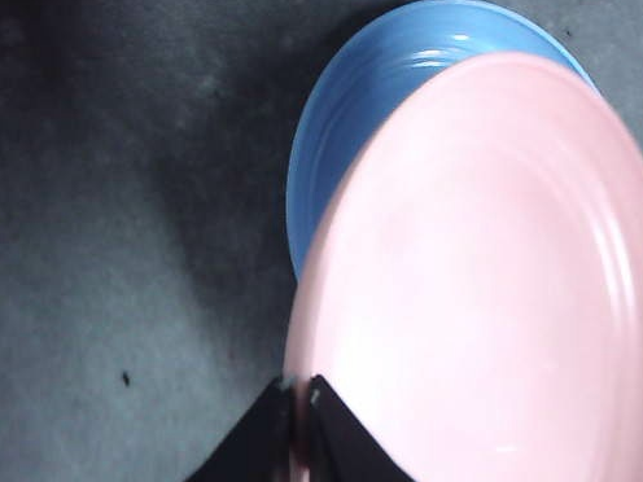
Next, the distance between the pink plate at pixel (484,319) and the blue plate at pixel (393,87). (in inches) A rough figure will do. 5 in
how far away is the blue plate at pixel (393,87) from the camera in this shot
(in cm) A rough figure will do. 28 cm
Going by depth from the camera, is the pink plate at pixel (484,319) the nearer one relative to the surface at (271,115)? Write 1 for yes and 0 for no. 1
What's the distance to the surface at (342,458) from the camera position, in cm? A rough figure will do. 9 cm
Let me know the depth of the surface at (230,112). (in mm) 254 mm
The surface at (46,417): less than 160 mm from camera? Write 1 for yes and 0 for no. 0
